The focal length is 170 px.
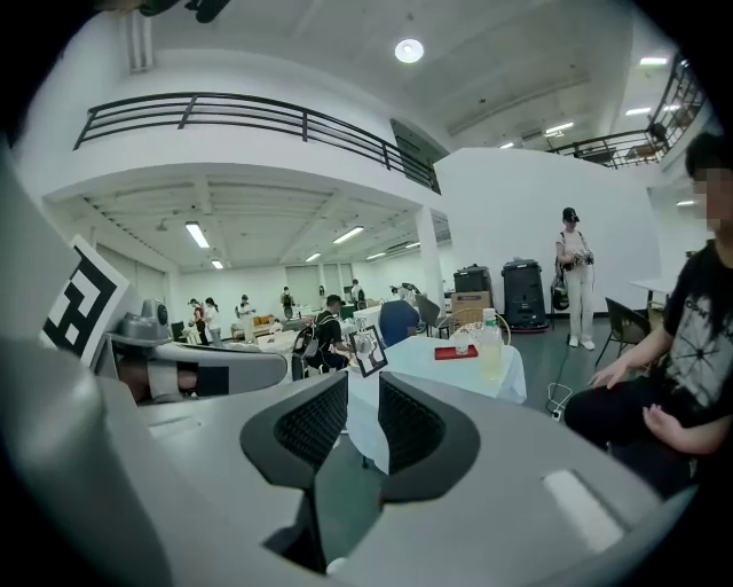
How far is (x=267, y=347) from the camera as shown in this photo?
1.96 meters

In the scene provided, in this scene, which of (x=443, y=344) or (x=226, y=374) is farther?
(x=443, y=344)

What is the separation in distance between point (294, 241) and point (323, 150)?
9.720 ft

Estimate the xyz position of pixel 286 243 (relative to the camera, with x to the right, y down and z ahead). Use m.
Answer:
(-2.217, -1.311, 4.572)

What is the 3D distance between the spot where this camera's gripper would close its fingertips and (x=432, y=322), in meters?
2.09

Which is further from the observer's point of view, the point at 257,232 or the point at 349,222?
the point at 349,222

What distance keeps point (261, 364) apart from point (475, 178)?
4142mm

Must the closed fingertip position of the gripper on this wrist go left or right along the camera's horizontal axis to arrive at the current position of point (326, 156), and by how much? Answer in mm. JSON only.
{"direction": "left", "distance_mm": 463}

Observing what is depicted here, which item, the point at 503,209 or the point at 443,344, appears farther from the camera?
the point at 503,209

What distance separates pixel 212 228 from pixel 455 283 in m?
4.60

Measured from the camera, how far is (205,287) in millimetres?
4637

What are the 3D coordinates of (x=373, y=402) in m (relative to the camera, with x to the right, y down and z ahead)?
(0.028, 0.372, 0.511)

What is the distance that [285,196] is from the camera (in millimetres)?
2371

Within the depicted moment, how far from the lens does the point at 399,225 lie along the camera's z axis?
166.49 inches

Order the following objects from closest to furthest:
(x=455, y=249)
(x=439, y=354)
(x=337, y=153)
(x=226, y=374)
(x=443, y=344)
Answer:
(x=226, y=374), (x=439, y=354), (x=443, y=344), (x=337, y=153), (x=455, y=249)

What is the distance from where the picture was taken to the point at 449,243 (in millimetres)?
5395

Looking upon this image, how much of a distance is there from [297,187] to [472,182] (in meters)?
3.25

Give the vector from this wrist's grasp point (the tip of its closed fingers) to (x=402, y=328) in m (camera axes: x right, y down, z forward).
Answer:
(0.367, 0.320, 1.525)

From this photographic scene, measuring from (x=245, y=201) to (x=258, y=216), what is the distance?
1.848ft

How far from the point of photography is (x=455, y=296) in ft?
8.65

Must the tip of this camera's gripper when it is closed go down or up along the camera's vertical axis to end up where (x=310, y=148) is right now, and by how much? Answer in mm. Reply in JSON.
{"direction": "up", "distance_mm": 1732}

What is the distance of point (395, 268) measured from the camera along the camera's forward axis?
635.7cm

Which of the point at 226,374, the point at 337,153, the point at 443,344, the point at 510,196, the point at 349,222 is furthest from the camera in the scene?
the point at 349,222

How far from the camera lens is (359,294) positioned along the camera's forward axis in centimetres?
574.4

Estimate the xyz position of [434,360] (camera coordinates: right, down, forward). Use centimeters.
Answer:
(31.5, 32.1, 72.4)

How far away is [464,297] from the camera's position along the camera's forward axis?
252.0 cm

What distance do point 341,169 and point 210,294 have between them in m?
5.93
